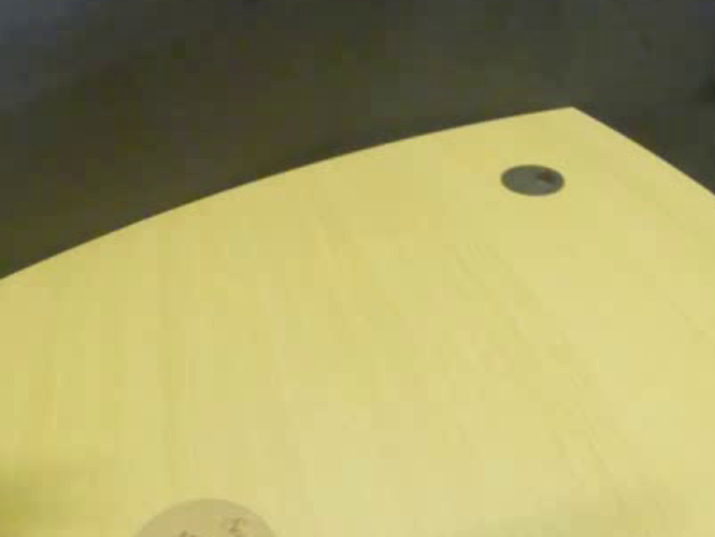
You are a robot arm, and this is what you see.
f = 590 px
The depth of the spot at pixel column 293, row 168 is 66 cm.
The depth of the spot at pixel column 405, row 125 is 65 cm.
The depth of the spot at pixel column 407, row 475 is 30 cm.
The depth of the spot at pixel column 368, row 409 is 35 cm.
